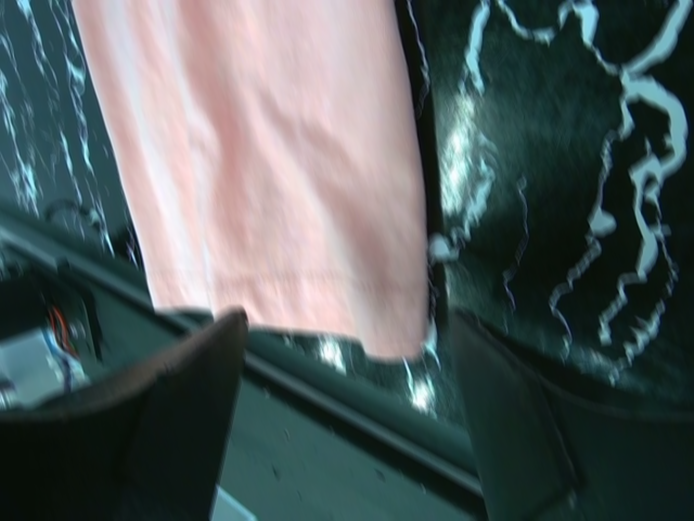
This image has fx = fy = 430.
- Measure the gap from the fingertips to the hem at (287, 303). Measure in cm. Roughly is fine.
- 7 cm
